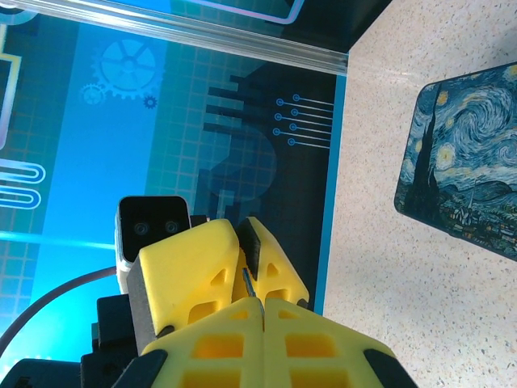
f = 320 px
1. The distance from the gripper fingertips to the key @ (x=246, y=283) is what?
The key @ (x=246, y=283) is 2.6 cm away.
